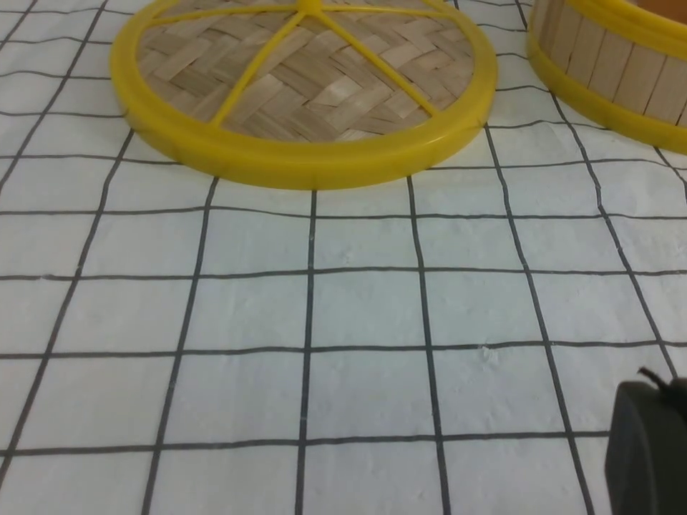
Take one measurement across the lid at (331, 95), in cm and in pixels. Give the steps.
Real size ≈ 19.9 cm
Edges: (117, 95), (493, 95)
Apparent size = 493 − 117 = 376 px
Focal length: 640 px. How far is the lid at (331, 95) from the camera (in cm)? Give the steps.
Distance = focal length × real size ÷ apparent size = 640 × 19.9 ÷ 376 = 33.9 cm
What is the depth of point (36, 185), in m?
0.30
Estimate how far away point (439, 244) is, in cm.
29.6
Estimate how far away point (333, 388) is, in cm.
23.8
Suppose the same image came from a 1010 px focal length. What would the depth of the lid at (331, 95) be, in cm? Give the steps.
Distance = focal length × real size ÷ apparent size = 1010 × 19.9 ÷ 376 = 53.5 cm
